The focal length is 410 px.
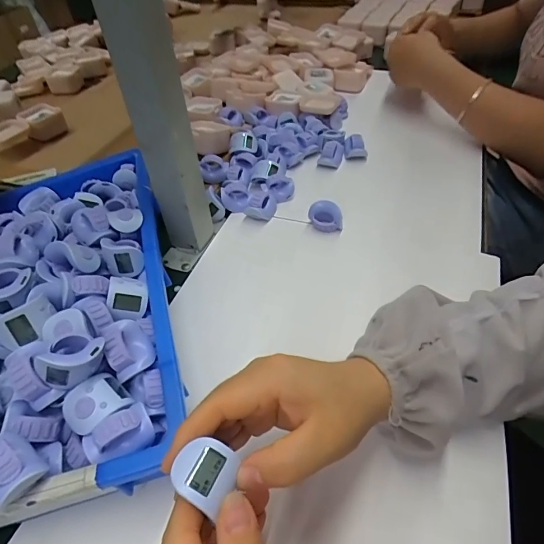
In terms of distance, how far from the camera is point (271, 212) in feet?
1.65

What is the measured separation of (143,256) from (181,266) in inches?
3.63

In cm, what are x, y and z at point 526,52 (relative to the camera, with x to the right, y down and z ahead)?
(39.5, -34.0, 62.6)

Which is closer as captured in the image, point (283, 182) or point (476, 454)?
point (476, 454)

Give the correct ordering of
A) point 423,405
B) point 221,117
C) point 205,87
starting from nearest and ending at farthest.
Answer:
point 423,405, point 221,117, point 205,87

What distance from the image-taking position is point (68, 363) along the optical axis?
0.26 meters

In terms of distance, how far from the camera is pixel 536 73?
592mm

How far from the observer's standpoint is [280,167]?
0.56m

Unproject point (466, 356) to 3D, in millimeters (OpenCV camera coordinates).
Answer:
(126, 55, 263)

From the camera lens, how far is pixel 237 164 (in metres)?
0.56

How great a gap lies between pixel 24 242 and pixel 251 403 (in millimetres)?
273

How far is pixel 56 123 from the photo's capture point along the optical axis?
67.8 centimetres

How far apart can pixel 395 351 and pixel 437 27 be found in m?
0.61

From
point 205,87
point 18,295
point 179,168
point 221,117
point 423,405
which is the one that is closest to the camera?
point 423,405

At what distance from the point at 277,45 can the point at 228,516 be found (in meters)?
1.00

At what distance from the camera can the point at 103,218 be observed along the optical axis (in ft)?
1.24

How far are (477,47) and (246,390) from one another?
897mm

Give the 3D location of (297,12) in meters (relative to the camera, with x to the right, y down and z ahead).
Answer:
(0.082, -0.819, 1.284)

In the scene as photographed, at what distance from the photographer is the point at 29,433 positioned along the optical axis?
0.26 meters

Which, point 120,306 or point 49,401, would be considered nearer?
point 49,401

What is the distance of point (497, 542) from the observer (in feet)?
0.92

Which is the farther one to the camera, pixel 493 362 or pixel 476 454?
pixel 476 454

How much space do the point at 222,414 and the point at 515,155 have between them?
54.6 cm
